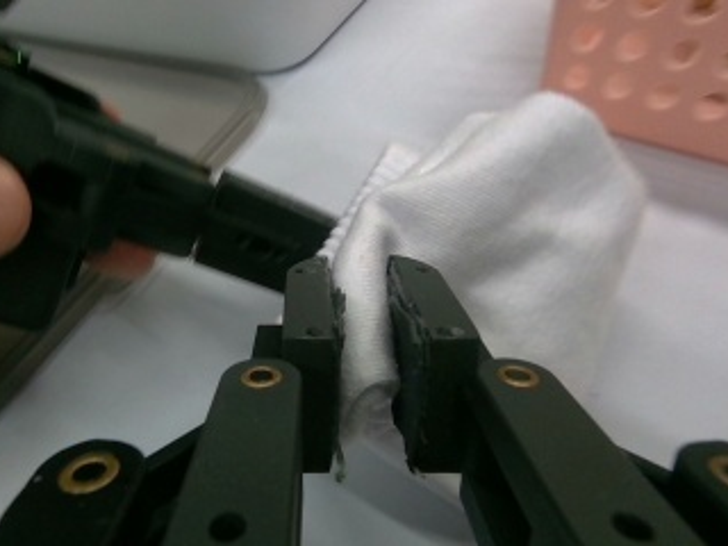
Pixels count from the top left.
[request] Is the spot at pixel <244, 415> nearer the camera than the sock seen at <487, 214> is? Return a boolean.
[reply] True
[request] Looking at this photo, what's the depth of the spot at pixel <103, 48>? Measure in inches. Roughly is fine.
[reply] About 11 inches.
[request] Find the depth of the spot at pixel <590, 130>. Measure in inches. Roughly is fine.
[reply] About 4 inches.
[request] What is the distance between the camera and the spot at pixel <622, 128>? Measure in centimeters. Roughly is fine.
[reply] About 20 centimeters.
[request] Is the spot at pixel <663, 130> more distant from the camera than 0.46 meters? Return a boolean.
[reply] False
